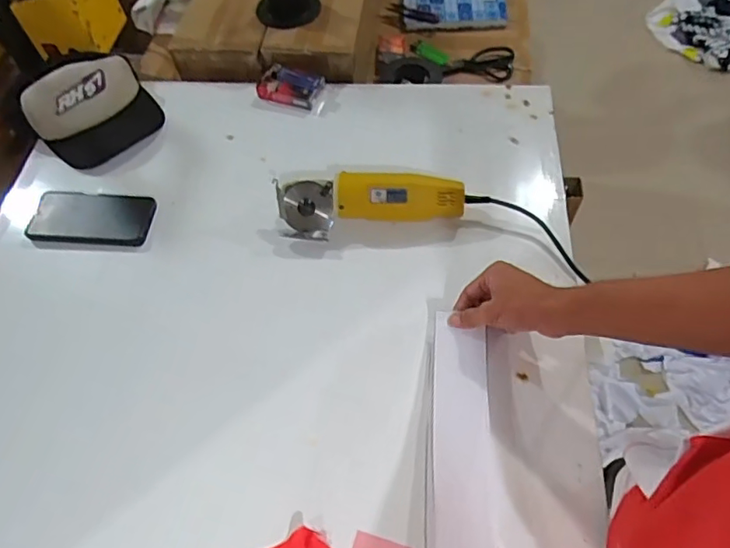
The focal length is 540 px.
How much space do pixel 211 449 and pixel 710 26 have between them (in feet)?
7.174

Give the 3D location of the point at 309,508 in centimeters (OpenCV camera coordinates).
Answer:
(-5.7, 24.2, 56.1)

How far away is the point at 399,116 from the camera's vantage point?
2.791 ft

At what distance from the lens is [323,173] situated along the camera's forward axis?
811mm

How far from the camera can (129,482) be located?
59.7 centimetres

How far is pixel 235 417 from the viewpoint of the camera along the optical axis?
2.043ft

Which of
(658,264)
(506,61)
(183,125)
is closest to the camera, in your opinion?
(183,125)

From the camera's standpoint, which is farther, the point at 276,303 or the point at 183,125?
the point at 183,125

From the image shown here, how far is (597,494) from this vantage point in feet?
1.821

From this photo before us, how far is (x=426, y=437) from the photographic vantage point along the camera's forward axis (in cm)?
59.8

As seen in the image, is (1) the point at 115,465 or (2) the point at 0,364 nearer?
(1) the point at 115,465

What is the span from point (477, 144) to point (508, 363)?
0.354 m

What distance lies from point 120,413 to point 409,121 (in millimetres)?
575

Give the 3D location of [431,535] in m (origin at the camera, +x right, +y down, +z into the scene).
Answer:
(0.066, 0.259, 0.541)

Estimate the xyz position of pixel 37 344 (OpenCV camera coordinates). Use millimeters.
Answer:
(-422, 91, 702)

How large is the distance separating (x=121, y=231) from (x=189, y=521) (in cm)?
40.0

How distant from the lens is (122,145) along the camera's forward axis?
857 millimetres

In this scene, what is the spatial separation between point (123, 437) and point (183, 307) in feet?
0.556

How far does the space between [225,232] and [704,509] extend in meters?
0.614

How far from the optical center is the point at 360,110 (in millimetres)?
862

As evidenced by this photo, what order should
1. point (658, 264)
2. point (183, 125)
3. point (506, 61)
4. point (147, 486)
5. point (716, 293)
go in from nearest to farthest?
point (716, 293)
point (147, 486)
point (183, 125)
point (506, 61)
point (658, 264)

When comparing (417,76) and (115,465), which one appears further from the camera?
(417,76)

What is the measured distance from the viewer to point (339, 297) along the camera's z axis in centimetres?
69.4
